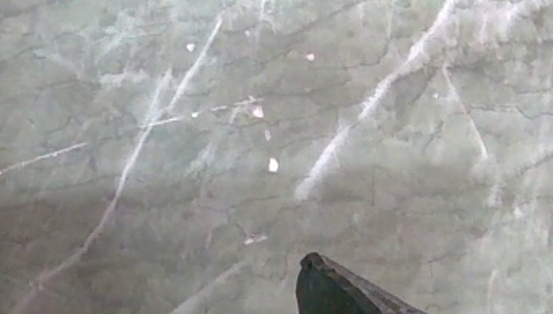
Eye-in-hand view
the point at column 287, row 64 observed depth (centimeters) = 20.2
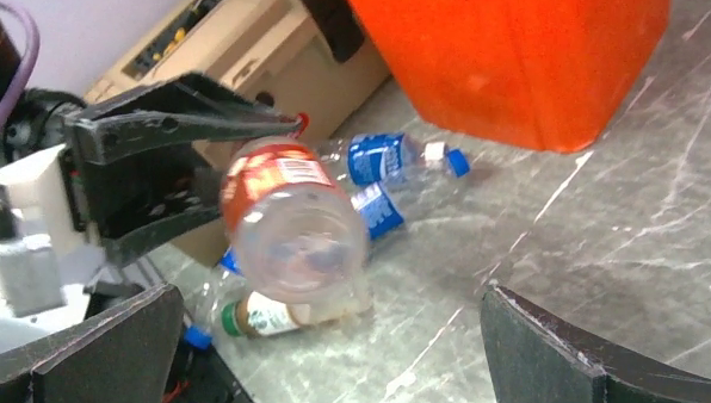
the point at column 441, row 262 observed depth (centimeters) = 54.4
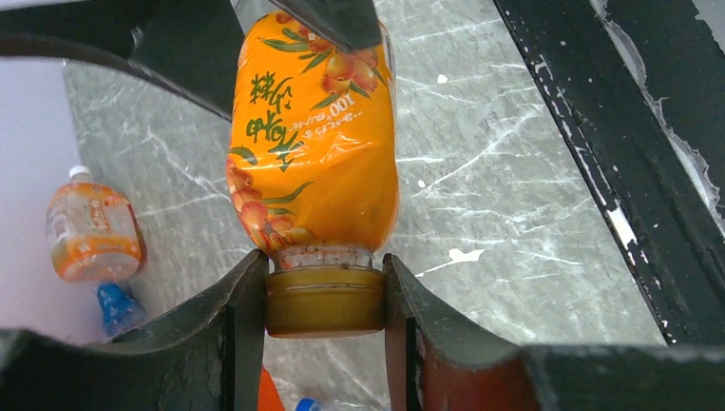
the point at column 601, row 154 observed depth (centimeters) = 35.0
